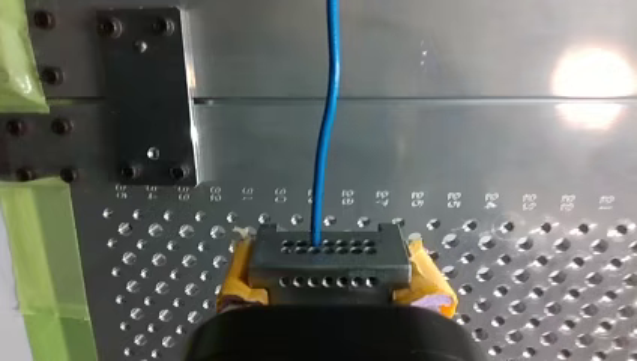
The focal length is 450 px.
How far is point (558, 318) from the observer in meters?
0.27

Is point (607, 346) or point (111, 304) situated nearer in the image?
point (607, 346)

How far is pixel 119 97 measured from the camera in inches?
10.23

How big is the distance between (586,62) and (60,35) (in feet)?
0.93

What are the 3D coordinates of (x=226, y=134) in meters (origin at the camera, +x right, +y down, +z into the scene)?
(-0.055, -0.034, 0.261)

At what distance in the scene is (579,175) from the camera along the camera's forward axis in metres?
0.24

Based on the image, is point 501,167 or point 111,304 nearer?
point 501,167

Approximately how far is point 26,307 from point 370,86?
275 mm

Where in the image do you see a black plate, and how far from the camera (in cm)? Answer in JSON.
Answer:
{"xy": [146, 97], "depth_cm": 25.7}

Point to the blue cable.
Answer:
[329, 113]

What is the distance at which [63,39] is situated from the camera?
0.26m

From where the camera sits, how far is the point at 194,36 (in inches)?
9.79

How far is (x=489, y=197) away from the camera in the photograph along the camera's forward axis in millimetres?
253

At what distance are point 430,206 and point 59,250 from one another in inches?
9.34

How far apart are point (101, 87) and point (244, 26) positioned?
0.302 ft

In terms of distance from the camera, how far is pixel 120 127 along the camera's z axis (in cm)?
26.5

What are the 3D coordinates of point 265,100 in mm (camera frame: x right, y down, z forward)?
(-31, -52, 253)

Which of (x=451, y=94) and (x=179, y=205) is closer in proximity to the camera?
(x=451, y=94)

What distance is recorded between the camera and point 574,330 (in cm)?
26.7
